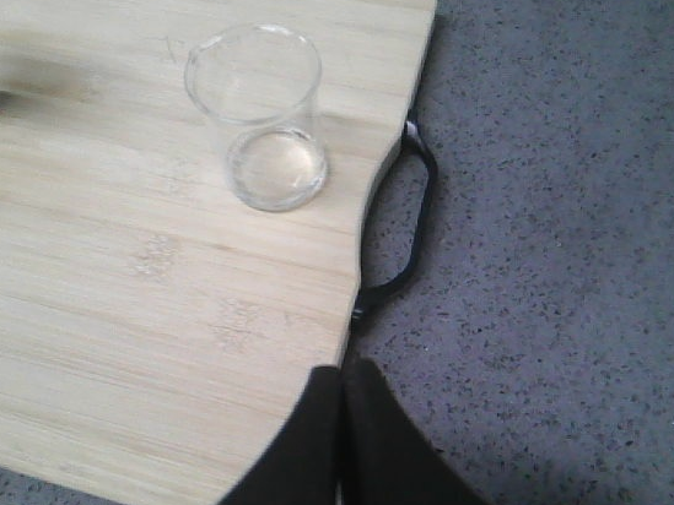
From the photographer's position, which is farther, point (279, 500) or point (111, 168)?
point (111, 168)

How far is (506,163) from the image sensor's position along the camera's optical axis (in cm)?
28.7

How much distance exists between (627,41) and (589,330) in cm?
17.5

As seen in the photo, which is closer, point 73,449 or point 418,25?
point 73,449

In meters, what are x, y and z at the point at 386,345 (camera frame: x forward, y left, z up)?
(0.246, -0.020, -0.038)

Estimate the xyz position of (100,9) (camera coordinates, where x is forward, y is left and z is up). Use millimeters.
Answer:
(321, 125, 129)

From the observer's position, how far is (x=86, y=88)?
0.294 metres

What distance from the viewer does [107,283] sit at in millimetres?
244

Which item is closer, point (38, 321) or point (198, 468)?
point (198, 468)

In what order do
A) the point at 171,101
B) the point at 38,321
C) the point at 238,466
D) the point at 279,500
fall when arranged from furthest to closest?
the point at 171,101 → the point at 38,321 → the point at 238,466 → the point at 279,500

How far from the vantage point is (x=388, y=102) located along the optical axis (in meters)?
0.283

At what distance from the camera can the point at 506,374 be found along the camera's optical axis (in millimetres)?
238

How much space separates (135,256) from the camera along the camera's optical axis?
0.816 ft

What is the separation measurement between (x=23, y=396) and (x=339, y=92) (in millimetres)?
185

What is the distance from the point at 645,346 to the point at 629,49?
0.170 meters

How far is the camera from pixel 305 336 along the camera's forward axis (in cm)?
22.9

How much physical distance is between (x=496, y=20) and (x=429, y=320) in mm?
187

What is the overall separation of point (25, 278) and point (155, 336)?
0.201ft

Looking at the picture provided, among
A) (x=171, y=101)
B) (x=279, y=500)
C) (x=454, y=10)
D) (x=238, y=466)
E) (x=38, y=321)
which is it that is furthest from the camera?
(x=454, y=10)

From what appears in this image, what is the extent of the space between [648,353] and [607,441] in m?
0.042

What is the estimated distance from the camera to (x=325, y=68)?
29.5cm

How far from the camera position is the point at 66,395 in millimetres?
226

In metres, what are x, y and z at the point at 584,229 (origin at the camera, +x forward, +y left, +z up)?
(0.269, -0.111, 0.010)
